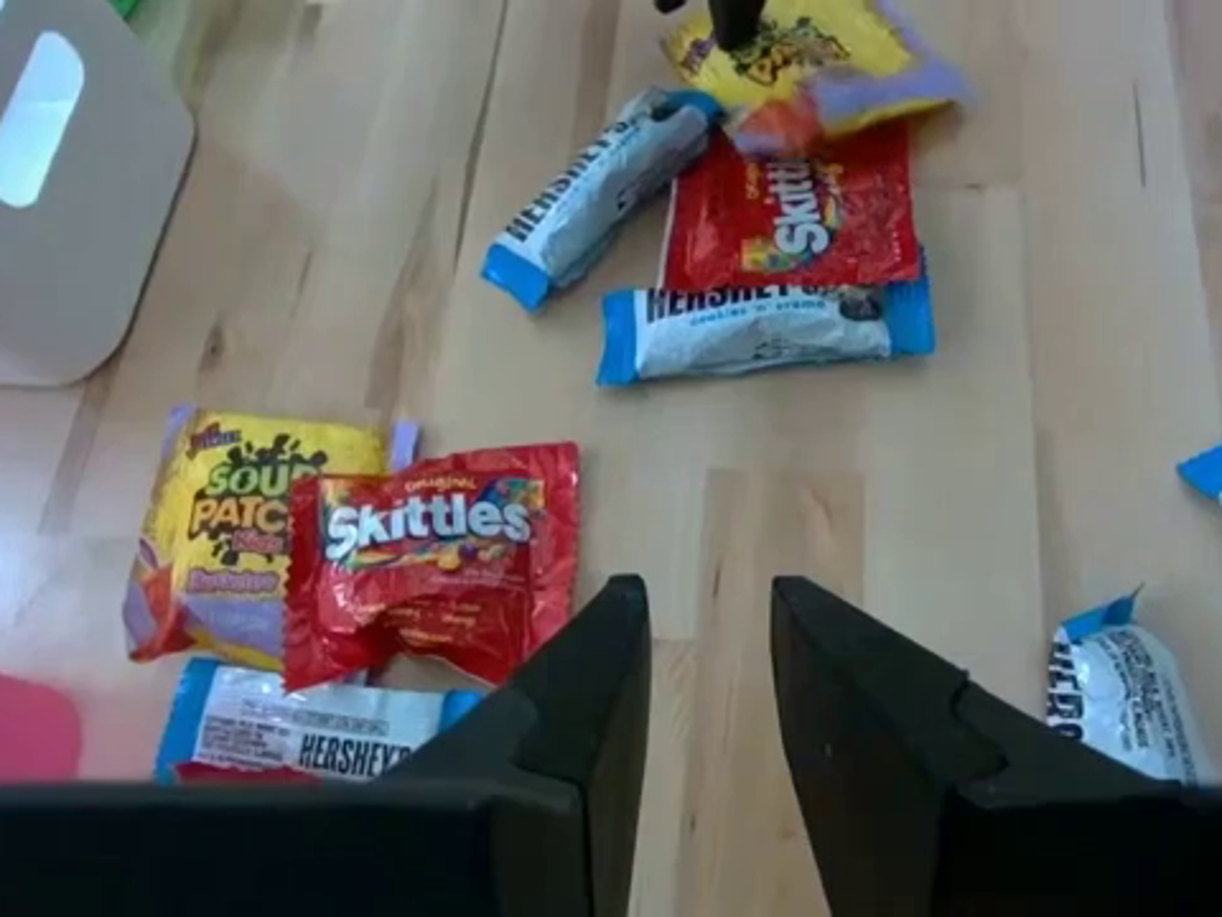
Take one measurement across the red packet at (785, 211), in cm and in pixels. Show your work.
Actual size ~ 7.0 cm
Edge pixels: (670, 222), (908, 201)
Size in pixels = sqrt((908 - 670)**2 + (222 - 201)**2) = 239 px
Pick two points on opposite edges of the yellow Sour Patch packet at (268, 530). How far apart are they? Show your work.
Actual size ~ 7.3 cm
Edge pixels: (259, 665), (277, 419)
Size in pixels = sqrt((277 - 259)**2 + (665 - 419)**2) = 247 px
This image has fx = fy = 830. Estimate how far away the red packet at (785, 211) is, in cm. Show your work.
Depth = focal length * actual size / size in pixels = 830 * 7.0 / 239 = 24.3 cm
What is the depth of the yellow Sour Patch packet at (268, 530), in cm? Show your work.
Depth = focal length * actual size / size in pixels = 830 * 7.3 / 247 = 24.5 cm
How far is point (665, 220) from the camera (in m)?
0.259
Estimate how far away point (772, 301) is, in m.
0.228
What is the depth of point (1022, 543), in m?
0.210
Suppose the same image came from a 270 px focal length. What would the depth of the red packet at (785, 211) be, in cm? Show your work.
Depth = focal length * actual size / size in pixels = 270 * 7.0 / 239 = 7.9 cm
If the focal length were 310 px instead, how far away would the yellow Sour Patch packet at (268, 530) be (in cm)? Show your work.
Depth = focal length * actual size / size in pixels = 310 * 7.3 / 247 = 9.2 cm
